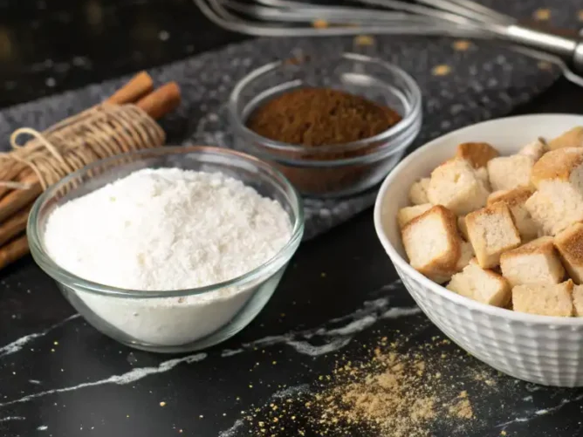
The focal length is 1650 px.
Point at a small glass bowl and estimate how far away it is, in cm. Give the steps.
Position in the image: (178, 304)
Opposite edges: (44, 270), (298, 243)
Span in pixels = √((298 − 44)² + (270 − 243)²) = 255 px
Physical span ≈ 10.0 cm
Distance from the camera = focal length × physical span ÷ span in pixels = 1650 × 10.0 ÷ 255 = 64.7 cm
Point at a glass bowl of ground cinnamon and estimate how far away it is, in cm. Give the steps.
Position in the image: (327, 119)
Opposite edges: (227, 113), (420, 123)
Span in pixels = √((420 − 227)² + (123 − 113)²) = 193 px
Physical span ≈ 8.8 cm
Distance from the camera = focal length × physical span ÷ span in pixels = 1650 × 8.8 ÷ 193 = 75.2 cm
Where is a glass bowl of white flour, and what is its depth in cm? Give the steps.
Position in the image: (168, 243)
Opposite edges: (33, 251), (301, 235)
Span in pixels = √((301 − 33)² + (251 − 235)²) = 268 px
Physical span ≈ 10.5 cm
Distance from the camera = focal length × physical span ÷ span in pixels = 1650 × 10.5 ÷ 268 = 64.6 cm
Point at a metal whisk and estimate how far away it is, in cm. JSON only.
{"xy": [409, 3], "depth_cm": 91.3}
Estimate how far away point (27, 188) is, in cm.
69.5
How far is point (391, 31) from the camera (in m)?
0.858
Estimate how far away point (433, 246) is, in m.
0.617
